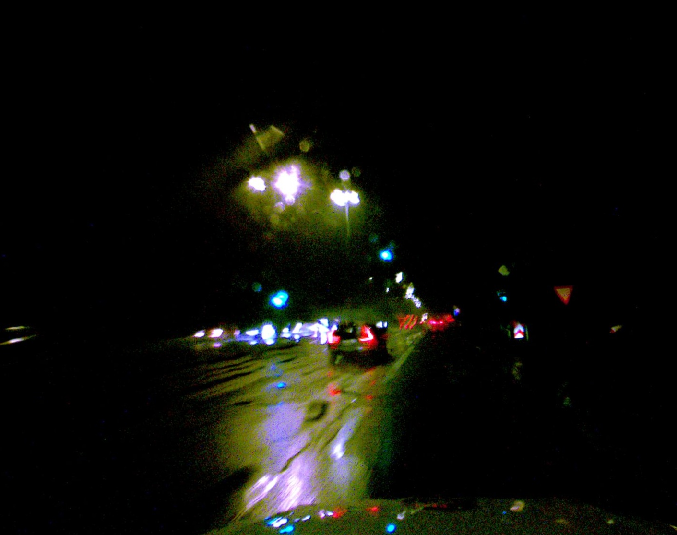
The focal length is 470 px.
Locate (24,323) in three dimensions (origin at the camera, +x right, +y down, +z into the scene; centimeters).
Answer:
(-2486, 474, 4322)

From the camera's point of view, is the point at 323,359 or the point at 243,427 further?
the point at 323,359

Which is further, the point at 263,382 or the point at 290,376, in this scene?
the point at 290,376

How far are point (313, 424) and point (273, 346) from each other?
17.5m

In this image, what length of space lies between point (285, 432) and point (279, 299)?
21.4 metres

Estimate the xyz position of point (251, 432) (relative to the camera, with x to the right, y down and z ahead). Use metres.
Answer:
(-1.15, 2.16, 6.33)

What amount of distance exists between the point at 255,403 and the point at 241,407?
0.38 metres

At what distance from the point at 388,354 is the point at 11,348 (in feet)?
42.6

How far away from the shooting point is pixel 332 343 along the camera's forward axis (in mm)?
15929

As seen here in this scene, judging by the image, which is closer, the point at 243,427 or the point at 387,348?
the point at 243,427

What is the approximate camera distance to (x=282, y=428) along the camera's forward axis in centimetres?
649

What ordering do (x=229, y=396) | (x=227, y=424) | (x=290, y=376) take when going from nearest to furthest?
1. (x=227, y=424)
2. (x=229, y=396)
3. (x=290, y=376)

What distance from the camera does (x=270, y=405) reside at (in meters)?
8.13

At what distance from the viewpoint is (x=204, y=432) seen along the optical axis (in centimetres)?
650

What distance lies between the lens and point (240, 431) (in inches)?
255

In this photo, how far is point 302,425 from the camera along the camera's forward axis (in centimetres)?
670

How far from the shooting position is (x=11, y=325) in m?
36.9

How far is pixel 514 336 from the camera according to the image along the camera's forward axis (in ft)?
71.2

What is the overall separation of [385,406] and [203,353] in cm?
1346

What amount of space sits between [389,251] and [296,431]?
68.3 ft

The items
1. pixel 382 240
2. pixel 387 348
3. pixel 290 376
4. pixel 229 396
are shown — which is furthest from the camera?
pixel 382 240

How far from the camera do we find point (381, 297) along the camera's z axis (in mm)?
9060

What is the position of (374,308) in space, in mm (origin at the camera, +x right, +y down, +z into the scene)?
(691, 775, 8956)
